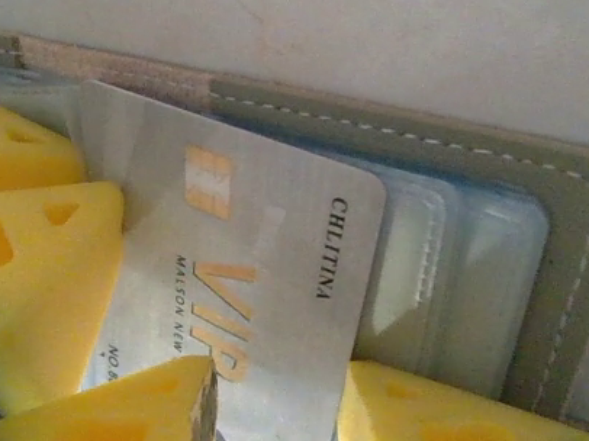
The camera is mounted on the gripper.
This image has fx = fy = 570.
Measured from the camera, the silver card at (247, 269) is 3.8 inches away.
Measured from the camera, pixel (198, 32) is 3.3 inches away.
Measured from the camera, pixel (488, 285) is 3.1 inches away.
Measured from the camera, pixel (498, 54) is 2.7 inches away.
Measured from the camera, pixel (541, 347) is 3.2 inches away.
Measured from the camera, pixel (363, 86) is 3.0 inches away.
